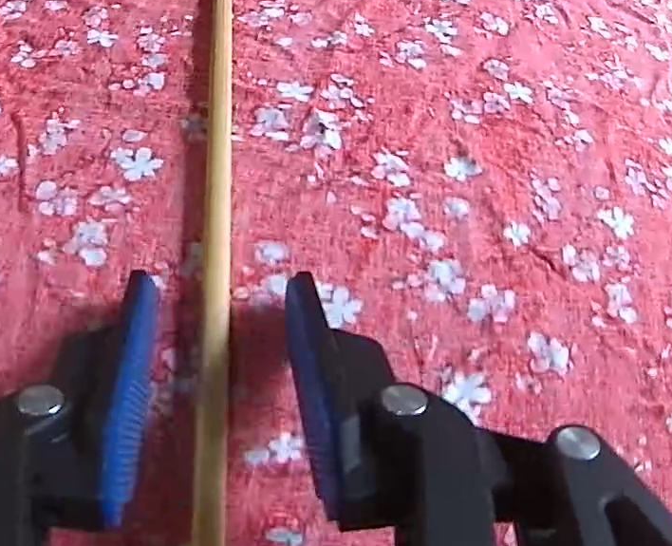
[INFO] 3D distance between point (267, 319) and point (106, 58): 96 millimeters.
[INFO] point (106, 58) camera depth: 159 millimeters.
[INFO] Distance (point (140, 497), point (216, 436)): 20 millimeters.
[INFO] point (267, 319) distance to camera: 131 millimeters.
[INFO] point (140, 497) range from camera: 107 millimeters.
